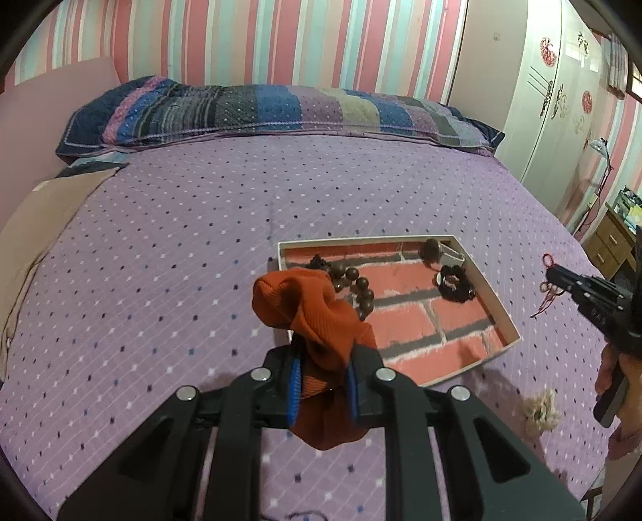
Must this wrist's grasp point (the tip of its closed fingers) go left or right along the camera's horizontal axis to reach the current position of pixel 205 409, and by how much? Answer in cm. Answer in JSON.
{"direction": "left", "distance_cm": 3.5}

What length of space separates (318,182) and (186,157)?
17.43 inches

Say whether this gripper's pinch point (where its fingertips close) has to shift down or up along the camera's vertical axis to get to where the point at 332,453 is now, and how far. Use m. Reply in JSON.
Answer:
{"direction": "down", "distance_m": 0.159}

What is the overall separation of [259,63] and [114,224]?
1270 millimetres

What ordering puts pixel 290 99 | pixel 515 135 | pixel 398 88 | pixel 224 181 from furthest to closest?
pixel 398 88 > pixel 515 135 > pixel 290 99 > pixel 224 181

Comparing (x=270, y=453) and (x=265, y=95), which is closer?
(x=270, y=453)

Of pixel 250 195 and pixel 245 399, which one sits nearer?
pixel 245 399

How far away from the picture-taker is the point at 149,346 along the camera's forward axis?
0.246 m

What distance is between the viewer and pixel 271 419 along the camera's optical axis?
0.060 meters

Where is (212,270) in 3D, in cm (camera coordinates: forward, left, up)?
(35.2, 16.5, -1.1)

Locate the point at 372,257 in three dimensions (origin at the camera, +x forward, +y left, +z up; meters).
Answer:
(0.405, -0.086, 0.008)

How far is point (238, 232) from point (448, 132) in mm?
1151

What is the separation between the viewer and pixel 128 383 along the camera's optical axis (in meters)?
0.203

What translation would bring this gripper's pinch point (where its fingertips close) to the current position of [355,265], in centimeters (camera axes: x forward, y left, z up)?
(25.7, -5.5, 3.0)

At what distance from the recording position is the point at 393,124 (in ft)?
2.961

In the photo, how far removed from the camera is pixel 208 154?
66.4cm

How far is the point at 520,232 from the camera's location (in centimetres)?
55.4

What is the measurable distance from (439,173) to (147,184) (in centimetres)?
90.1

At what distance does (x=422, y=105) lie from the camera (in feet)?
3.625

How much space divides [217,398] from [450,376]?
10.39 inches

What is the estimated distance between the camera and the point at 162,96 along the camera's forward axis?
81.1 cm

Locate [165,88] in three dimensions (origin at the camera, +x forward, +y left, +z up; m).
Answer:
(0.859, 0.815, 0.918)

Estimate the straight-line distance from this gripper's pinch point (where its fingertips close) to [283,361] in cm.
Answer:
4.9

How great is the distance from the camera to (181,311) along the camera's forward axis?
293 mm

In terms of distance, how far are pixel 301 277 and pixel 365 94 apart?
1.382 metres

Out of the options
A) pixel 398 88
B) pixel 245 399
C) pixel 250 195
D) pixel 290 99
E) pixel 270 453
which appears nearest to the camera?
pixel 245 399

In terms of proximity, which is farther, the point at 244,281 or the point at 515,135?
the point at 515,135
